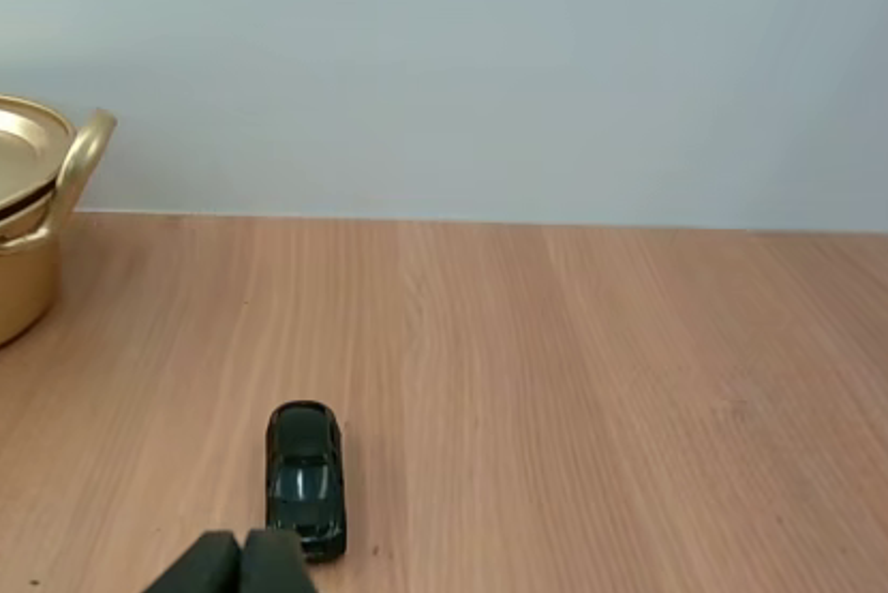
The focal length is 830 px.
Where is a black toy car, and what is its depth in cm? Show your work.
Pixel: (304, 472)
Edges: (266, 480), (343, 480)
Size in pixels = 343 - 266 = 77 px
True size ≈ 2.6 cm
Distance = focal length · true size / size in pixels = 830 · 2.6 / 77 = 28.0 cm
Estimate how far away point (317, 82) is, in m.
0.448
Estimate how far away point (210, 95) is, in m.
0.455
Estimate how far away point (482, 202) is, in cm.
48.4
